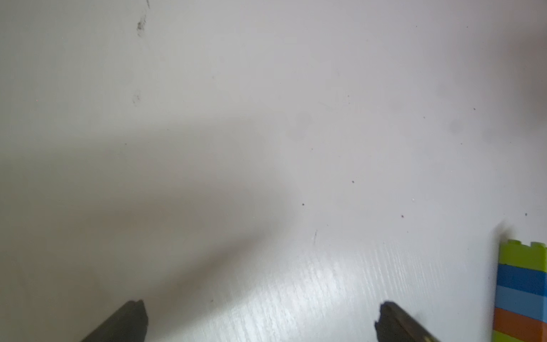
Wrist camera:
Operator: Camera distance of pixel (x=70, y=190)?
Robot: 10.0 centimeters
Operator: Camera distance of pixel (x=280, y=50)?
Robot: 15.5 centimeters
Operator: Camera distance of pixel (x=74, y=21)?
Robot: 10.8 centimeters
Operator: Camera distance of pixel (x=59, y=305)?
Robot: 9.5 centimeters
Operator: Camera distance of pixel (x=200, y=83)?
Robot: 13.0 centimeters
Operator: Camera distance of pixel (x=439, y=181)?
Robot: 21.2 centimeters
